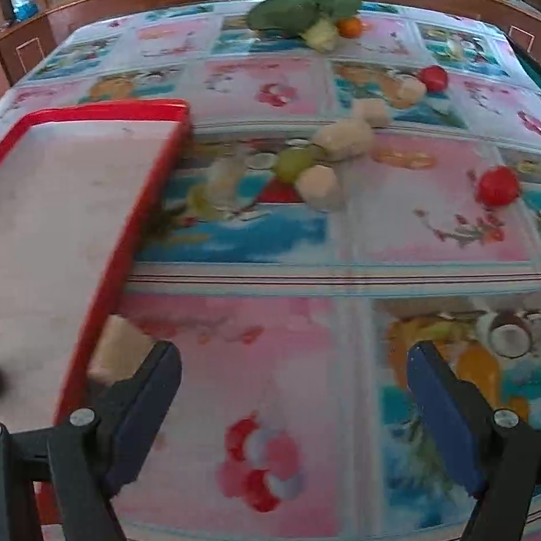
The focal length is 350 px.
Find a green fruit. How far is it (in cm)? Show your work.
Position in the image: (292, 160)
Opposite edges: (275, 176), (313, 145)
Size in the image = sqrt((313 - 275)^2 + (176 - 145)^2) = 49 px
Real size: about 3.2 cm
Distance = focal length * real size / size in the image = 350 * 3.2 / 49 = 22.9 cm
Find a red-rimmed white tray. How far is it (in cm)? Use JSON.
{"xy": [22, 271], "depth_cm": 18.8}
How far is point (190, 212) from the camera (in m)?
0.221
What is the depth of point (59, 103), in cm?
31.9
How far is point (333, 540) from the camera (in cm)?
11.5
